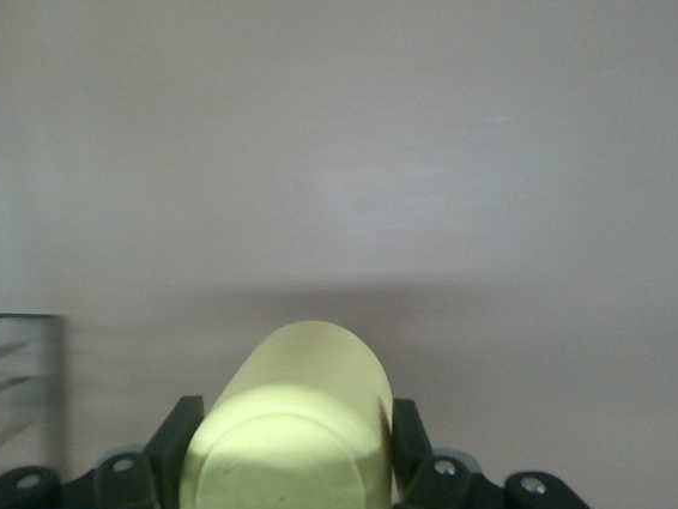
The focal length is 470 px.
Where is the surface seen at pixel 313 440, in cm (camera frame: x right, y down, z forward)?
(-0.7, 4.9, 12.2)

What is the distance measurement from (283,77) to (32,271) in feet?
0.92

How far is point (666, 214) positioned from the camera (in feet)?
1.16

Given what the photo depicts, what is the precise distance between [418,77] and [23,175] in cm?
35.1

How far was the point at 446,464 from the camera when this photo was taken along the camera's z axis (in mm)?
113

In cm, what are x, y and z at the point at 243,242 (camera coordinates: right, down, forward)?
(-8.0, -1.0, 38.6)

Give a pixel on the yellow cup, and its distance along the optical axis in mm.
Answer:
(292, 441), 122 mm

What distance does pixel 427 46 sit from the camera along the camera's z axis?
364 mm

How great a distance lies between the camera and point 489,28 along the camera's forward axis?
14.12 inches

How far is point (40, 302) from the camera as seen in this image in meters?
0.41

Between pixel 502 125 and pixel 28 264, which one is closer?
pixel 502 125

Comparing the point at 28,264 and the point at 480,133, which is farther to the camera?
the point at 28,264

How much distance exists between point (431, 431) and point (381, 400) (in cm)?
24.2

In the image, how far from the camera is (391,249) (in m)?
0.37

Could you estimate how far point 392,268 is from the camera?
0.38 metres

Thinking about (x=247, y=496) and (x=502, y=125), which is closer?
(x=247, y=496)

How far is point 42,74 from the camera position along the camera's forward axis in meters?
0.40
